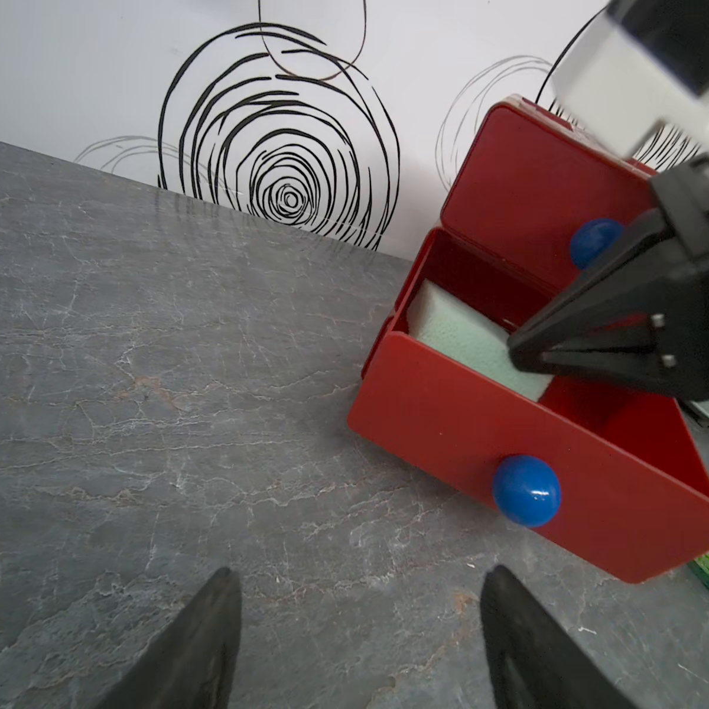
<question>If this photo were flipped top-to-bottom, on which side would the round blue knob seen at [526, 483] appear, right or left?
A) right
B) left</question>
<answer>A</answer>
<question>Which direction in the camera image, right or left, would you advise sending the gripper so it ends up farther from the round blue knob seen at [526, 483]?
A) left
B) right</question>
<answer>A</answer>
